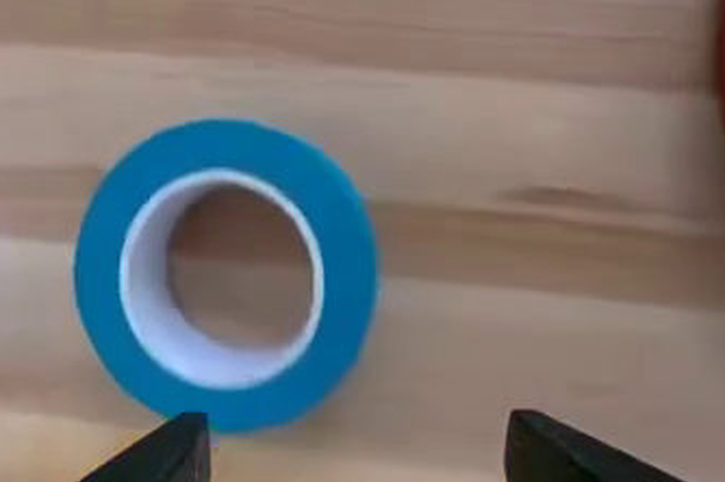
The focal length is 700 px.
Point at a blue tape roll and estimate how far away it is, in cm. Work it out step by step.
Pixel: (189, 374)
Edge pixels: (82, 233), (370, 314)
Size in pixels = √((370 - 82)² + (314 - 233)²) = 299 px
Physical size ≈ 6.0 cm
Depth = focal length · physical size / size in pixels = 700 · 6.0 / 299 = 14.0 cm
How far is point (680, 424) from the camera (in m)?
0.155
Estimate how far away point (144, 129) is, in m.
0.159
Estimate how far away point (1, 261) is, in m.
0.170
